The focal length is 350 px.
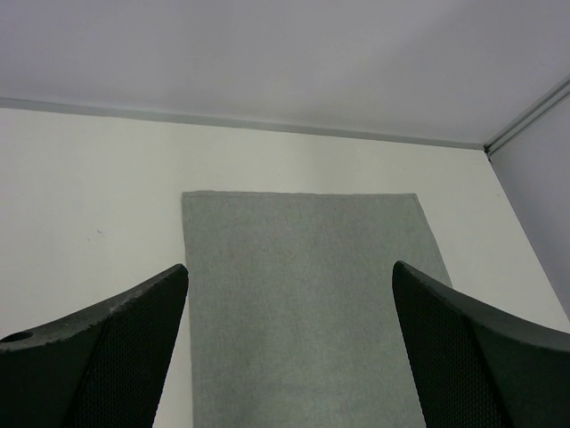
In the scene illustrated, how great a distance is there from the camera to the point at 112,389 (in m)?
0.085

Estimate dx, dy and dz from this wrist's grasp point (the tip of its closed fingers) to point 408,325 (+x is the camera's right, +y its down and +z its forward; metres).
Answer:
(0.044, 0.021, -0.025)

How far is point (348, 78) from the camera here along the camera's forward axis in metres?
0.658

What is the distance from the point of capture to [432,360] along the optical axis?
0.102m

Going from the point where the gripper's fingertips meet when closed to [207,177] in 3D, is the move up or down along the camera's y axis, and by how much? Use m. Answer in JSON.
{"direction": "up", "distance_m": 0.086}

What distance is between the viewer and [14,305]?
0.443 meters

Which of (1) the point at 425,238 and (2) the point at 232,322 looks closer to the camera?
(2) the point at 232,322

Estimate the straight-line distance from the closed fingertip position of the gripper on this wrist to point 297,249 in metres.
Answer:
0.460

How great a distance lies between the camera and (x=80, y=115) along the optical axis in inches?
23.44

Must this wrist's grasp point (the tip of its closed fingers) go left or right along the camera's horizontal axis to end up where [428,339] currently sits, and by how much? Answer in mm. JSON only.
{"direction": "right", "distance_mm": 44}

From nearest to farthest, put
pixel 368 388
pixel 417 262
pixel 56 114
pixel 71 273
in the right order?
pixel 71 273, pixel 368 388, pixel 56 114, pixel 417 262

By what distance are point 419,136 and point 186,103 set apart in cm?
55.8

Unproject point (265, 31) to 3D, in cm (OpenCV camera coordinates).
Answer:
(-3.8, -28.6, 53.9)

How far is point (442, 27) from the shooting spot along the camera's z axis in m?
0.587

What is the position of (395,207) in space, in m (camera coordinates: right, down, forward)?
(0.220, -0.018, 0.725)

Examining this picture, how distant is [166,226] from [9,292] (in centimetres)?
21.4

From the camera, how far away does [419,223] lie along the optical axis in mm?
725

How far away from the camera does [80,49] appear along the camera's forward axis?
0.512 meters

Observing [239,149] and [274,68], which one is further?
[239,149]

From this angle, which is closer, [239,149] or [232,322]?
[232,322]

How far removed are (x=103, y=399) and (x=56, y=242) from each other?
0.503m

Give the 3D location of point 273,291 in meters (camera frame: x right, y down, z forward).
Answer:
(-0.026, 0.121, 0.561)

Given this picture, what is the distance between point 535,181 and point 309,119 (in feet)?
1.940

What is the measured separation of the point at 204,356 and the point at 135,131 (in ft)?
1.312

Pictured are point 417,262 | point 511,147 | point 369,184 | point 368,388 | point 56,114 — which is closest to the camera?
point 368,388

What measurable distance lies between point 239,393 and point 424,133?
715mm

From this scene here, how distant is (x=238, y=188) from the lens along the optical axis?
62.8cm
